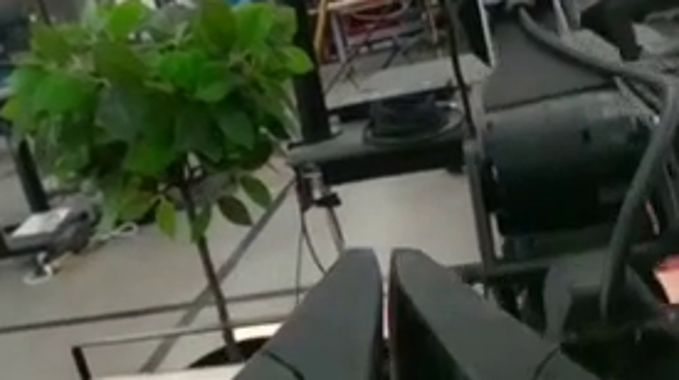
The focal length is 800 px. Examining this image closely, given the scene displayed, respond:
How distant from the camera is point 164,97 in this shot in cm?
50.9

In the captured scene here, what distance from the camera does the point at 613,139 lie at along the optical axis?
31.1 centimetres

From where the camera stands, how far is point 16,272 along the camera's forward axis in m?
4.07

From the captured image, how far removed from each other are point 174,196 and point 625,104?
1.230 feet

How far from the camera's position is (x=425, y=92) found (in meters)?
1.22

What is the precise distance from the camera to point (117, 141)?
529 mm

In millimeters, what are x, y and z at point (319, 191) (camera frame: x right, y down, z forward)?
(-33, 0, 1265)

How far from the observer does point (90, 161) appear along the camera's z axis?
0.55 meters

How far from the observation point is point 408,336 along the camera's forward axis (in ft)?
0.29

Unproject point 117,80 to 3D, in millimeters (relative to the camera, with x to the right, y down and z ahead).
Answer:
(-142, -70, 500)

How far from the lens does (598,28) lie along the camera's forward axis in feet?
1.21

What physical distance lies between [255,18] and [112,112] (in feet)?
0.37

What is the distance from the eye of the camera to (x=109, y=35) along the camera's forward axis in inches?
19.87

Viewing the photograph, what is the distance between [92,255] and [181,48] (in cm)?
375.7

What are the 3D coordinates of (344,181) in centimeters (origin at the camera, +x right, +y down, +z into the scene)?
(0.6, -1.4, 118.4)

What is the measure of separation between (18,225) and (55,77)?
413.9cm
